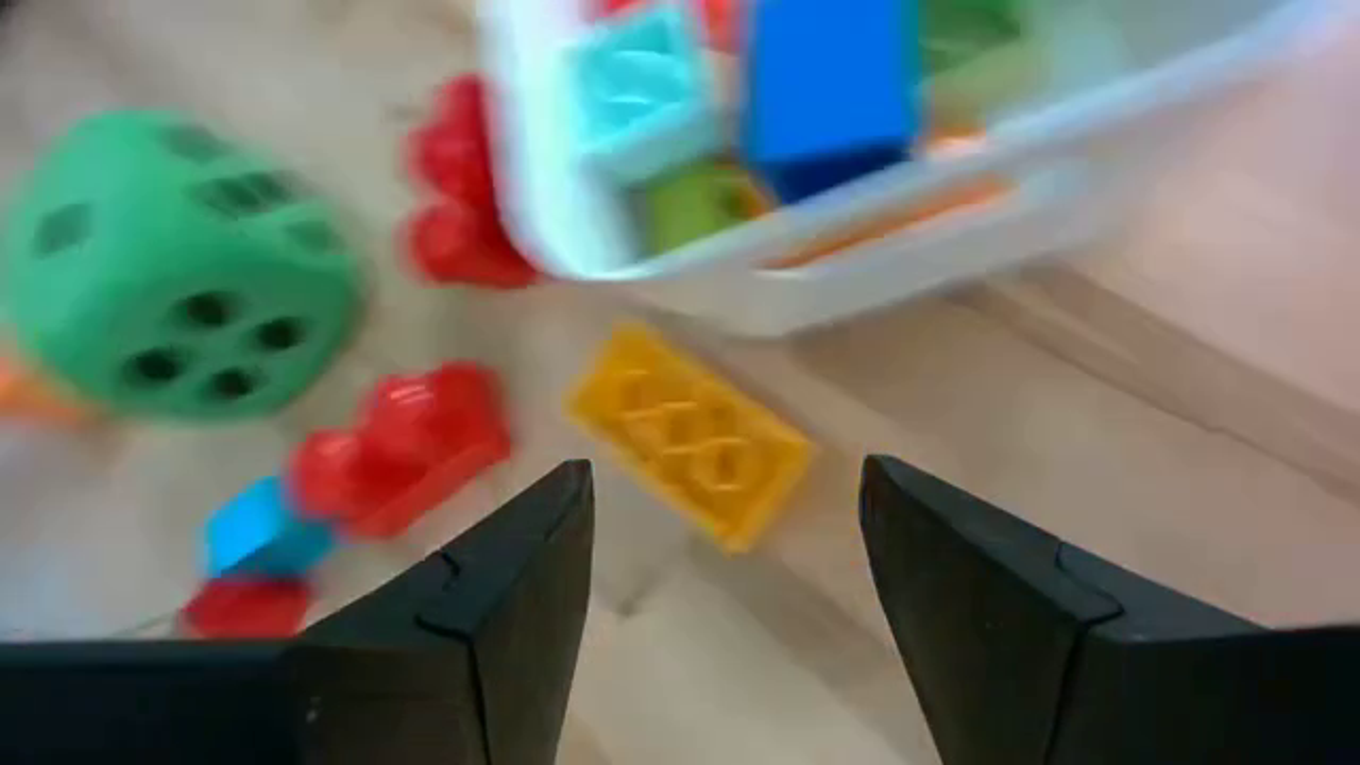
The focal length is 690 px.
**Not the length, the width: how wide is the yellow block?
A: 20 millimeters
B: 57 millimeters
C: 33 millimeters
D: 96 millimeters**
C: 33 millimeters

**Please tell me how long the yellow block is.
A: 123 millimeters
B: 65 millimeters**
B: 65 millimeters

